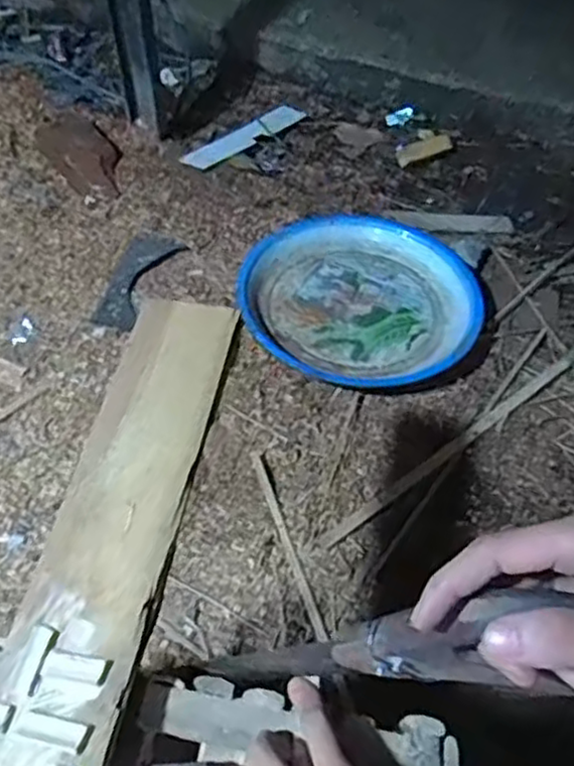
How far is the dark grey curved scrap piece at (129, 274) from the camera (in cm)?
120.2
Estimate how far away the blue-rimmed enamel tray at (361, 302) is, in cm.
117.5
